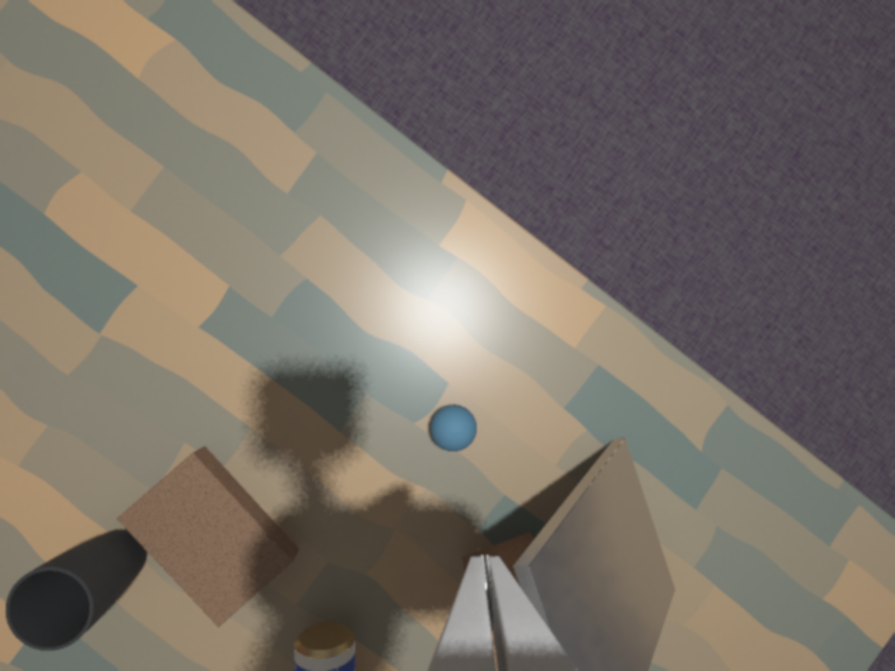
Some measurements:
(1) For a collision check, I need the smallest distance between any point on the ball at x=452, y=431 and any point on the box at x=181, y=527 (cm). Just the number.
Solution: 16
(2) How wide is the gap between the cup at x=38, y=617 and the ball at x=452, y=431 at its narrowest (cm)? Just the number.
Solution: 28
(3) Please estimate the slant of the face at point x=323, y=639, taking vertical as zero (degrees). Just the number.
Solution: 0
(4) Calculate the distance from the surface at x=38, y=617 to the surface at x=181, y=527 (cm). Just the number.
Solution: 11
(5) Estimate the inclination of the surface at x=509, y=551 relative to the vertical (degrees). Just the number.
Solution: 0
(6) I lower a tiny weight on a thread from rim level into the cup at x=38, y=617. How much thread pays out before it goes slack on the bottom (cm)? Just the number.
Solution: 9
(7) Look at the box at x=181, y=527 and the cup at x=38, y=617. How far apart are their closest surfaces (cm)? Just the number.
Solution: 1
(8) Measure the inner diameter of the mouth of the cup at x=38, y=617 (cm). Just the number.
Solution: 6
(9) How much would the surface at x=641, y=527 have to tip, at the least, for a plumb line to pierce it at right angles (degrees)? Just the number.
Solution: 51
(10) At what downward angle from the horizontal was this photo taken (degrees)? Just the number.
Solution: 86
